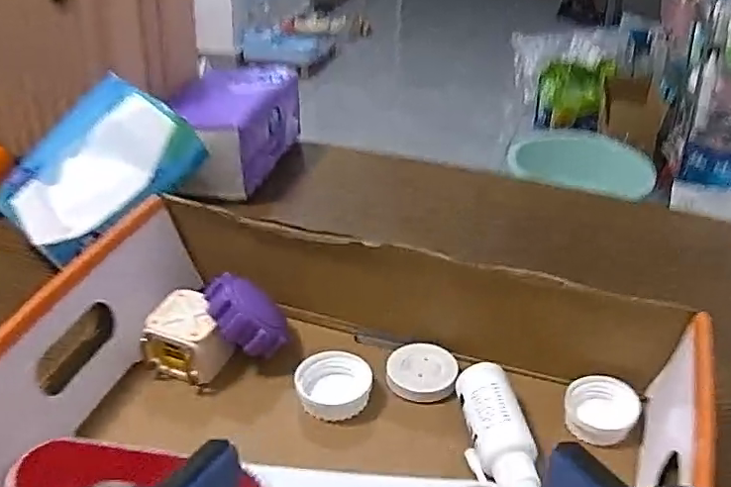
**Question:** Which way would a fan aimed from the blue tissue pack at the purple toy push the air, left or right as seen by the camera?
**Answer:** right

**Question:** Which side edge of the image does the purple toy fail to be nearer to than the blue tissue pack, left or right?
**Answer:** left

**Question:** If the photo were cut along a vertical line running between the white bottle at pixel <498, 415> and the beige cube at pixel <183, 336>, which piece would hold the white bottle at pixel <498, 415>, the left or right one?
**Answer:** right

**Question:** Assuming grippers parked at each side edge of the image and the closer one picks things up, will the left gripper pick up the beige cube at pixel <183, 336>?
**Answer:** yes

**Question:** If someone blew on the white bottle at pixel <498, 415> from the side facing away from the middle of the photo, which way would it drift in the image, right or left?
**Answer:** left

